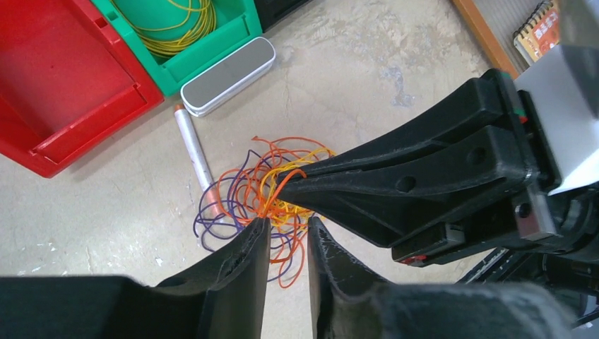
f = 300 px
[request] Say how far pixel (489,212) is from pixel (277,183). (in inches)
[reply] 4.4 inches
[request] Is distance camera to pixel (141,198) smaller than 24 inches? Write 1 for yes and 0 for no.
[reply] 1
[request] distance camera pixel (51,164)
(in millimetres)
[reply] 251 millimetres
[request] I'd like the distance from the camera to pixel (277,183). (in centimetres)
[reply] 18.4 centimetres
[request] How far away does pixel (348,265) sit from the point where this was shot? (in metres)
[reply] 0.085 metres
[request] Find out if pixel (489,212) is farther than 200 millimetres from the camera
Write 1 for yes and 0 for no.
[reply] 0
